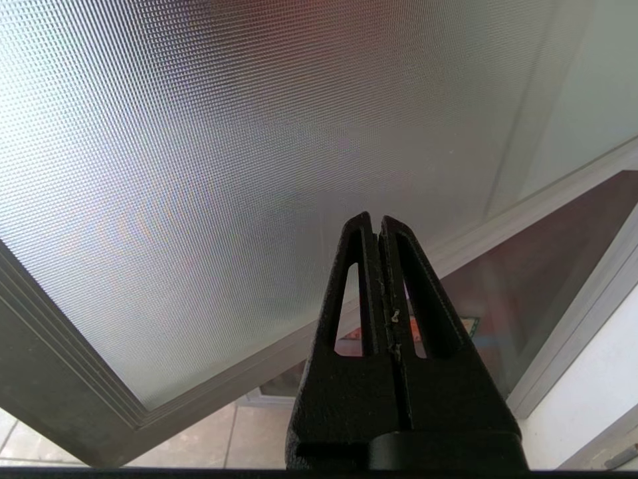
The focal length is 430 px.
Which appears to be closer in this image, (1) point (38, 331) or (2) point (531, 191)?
(1) point (38, 331)

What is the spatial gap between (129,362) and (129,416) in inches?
1.25

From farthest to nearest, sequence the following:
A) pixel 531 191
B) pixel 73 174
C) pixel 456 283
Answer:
pixel 456 283
pixel 531 191
pixel 73 174

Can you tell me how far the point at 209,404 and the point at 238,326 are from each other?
64 millimetres

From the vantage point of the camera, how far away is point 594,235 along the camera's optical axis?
1.834 feet

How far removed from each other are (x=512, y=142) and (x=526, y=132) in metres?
0.01

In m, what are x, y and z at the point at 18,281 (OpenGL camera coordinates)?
(-0.085, -0.012, -0.127)

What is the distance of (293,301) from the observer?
0.669 feet

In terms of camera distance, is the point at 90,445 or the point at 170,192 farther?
the point at 90,445

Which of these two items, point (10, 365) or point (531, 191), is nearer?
point (10, 365)

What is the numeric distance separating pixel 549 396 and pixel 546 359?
0.16m

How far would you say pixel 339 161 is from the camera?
16.8cm

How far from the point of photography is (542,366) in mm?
818

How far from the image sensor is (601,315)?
68.2cm

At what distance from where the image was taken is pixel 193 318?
0.17 metres

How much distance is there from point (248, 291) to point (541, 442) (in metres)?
1.00

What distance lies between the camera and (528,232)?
0.57 m

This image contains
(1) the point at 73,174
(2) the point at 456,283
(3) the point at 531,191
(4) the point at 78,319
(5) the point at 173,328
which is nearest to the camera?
(1) the point at 73,174

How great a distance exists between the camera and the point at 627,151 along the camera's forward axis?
1.127 feet

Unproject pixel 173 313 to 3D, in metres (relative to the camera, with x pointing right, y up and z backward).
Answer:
(-0.054, -0.028, -0.166)

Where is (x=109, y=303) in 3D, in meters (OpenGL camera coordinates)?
(-0.069, -0.021, -0.149)

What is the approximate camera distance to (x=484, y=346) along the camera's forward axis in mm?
786

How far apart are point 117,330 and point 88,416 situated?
4.1 centimetres
